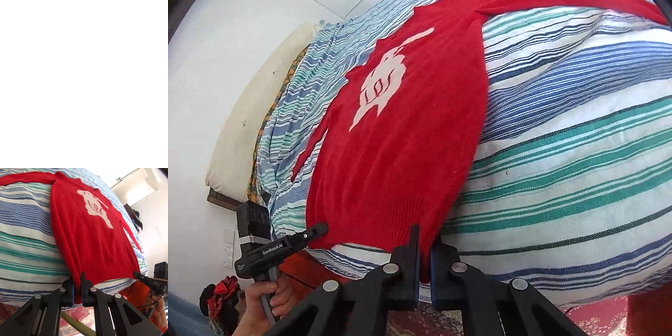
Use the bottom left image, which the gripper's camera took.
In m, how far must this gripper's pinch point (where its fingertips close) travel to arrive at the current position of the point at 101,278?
0.05

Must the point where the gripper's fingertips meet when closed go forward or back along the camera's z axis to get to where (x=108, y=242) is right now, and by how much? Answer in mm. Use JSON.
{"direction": "forward", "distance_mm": 67}

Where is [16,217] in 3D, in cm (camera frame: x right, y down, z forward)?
(-10.4, -5.6, 8.2)

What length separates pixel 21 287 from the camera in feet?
0.23

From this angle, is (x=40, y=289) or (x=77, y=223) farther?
(x=77, y=223)

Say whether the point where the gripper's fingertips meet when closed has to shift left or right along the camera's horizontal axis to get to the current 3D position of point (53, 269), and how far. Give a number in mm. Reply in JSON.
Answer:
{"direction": "left", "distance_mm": 31}

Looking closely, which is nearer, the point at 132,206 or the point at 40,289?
the point at 40,289

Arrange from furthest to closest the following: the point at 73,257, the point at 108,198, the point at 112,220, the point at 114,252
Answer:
the point at 108,198 > the point at 112,220 > the point at 114,252 > the point at 73,257

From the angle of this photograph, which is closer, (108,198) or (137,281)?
(137,281)

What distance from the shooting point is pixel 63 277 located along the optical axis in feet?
0.36

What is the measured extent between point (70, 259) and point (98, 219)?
158mm

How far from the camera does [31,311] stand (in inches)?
1.56

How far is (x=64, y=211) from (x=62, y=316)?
0.50 meters

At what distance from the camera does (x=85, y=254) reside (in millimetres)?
137

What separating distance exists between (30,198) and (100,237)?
0.18 metres

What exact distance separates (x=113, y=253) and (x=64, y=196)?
19.0 centimetres

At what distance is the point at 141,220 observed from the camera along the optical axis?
1.67 metres

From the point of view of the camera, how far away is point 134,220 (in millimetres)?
1614

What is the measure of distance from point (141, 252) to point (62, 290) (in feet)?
2.11

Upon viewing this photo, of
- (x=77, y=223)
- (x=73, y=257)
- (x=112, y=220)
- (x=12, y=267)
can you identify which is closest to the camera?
(x=12, y=267)

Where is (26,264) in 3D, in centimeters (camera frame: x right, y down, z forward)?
(-7.3, 1.5, 8.2)

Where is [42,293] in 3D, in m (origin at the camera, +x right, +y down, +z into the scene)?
(-0.055, 0.057, 0.088)

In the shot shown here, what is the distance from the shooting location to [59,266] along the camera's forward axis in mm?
111

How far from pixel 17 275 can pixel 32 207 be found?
11.5 cm

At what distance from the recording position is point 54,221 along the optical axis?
114mm

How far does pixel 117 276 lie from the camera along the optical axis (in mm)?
183

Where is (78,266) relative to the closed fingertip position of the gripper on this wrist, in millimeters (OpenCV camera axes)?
(4, -15, -10)
